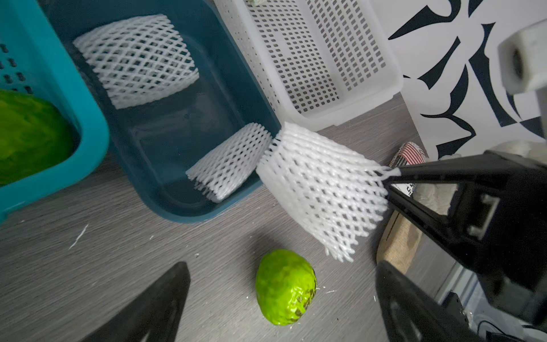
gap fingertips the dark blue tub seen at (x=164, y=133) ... 22.0 centimeters
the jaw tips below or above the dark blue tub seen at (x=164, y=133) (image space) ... below
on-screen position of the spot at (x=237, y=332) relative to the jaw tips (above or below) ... below
